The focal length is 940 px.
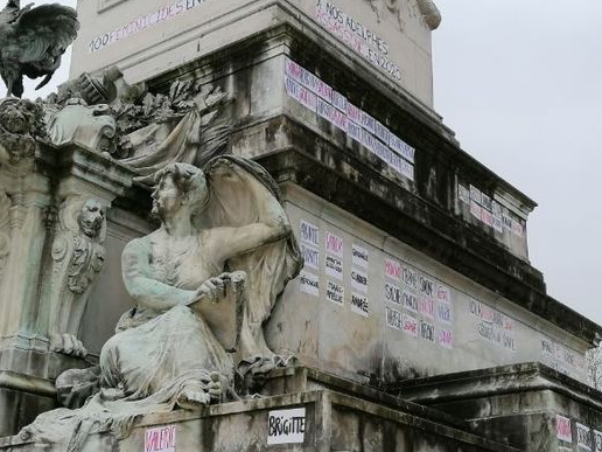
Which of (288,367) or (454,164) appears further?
(454,164)

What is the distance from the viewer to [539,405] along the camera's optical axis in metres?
9.00

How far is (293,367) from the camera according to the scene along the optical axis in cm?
778

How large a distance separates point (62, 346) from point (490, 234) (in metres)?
7.65

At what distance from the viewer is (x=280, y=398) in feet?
20.5

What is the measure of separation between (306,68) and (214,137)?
1400 millimetres

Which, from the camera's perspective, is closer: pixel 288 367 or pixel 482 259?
pixel 288 367

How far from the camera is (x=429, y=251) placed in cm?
1182

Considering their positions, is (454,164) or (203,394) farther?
(454,164)

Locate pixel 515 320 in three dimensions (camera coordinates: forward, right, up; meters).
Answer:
(13.67, 3.11, -1.37)

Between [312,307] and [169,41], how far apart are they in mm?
4883

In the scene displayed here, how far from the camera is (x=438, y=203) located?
12.7 m

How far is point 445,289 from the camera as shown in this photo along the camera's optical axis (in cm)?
1212

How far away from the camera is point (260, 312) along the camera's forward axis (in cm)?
891

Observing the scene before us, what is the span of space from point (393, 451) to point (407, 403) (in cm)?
190

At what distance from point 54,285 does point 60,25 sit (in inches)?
142

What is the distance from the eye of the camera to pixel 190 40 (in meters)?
12.5

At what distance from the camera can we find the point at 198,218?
8985mm

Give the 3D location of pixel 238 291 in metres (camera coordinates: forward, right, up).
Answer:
(7.77, -0.51, -0.54)

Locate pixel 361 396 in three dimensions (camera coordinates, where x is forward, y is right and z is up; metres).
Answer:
(8.00, 0.51, -1.45)

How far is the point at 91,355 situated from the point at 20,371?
0.77 meters

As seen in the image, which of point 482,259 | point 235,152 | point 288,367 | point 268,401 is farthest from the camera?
point 482,259

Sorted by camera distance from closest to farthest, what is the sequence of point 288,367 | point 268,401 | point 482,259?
1. point 268,401
2. point 288,367
3. point 482,259
